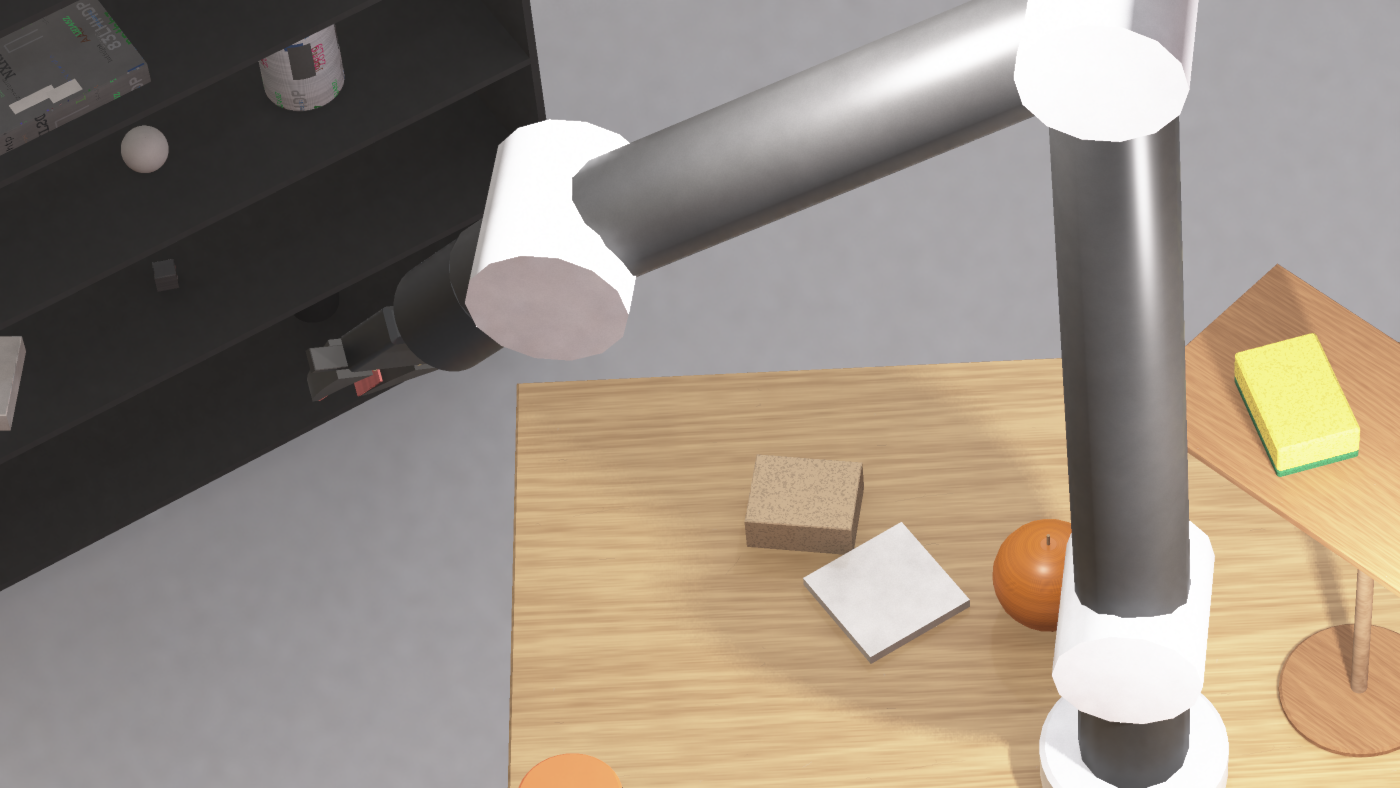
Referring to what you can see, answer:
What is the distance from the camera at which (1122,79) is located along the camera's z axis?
9.294 ft

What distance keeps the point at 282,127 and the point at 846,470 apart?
1058mm

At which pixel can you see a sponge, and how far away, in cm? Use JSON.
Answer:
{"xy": [1296, 405], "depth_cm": 327.1}

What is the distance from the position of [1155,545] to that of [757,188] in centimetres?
43.9

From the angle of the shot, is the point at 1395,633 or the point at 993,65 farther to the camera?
the point at 1395,633

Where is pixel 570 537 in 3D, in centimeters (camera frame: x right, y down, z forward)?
(-9.5, 10.5, 363.8)

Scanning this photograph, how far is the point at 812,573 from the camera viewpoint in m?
3.592

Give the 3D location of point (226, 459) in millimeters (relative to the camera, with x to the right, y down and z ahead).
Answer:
(-448, 62, 4708)

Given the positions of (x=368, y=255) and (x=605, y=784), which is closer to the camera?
(x=605, y=784)

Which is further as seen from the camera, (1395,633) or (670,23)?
(670,23)

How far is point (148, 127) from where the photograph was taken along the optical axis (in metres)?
4.468

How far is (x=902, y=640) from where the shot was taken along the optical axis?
3.552 metres

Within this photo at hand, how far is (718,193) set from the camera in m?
2.943

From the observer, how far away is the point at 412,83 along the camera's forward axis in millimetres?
4533

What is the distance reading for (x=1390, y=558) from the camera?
3.226 m

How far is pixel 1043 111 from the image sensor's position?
286.3 centimetres

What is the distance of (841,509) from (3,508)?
1.331 metres

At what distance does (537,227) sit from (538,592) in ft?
2.241
